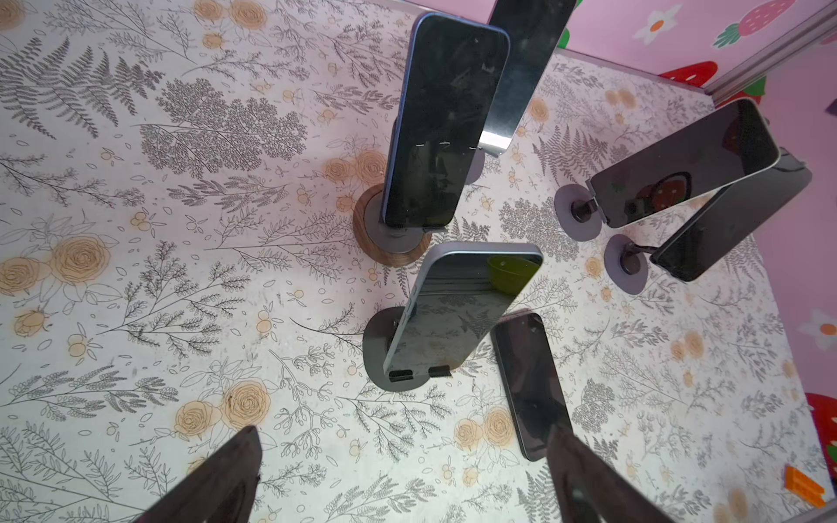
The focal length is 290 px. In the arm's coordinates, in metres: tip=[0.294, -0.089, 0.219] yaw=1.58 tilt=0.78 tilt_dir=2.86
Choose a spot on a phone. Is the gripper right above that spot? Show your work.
Phone: pixel (462, 312)
Spot straight below the gripper: (345, 389)
Offset right in the picture: about 0.059 m
Offset up in the picture: about 0.052 m
Picture right, in the arm's axes = (cos(yaw), sin(yaw)) = (cos(1.58), sin(1.58)) = (-0.009, 1.000)
Picture up, in the arm's axes = (-sin(yaw), cos(yaw)) = (-1.000, -0.009)
Move = offset right * picture right + offset up * picture up = 0.059 * (-0.009, 1.000) + 0.052 * (-1.000, -0.009) = (-0.053, 0.059) m
New position = tip + move = (0.294, -0.089) + (-0.053, 0.059) = (0.241, -0.030) m
Distance to move = sqrt((-0.053)^2 + 0.059^2) = 0.079 m
Lined up (within 0.02 m)? 0.079 >= 0.02, so no
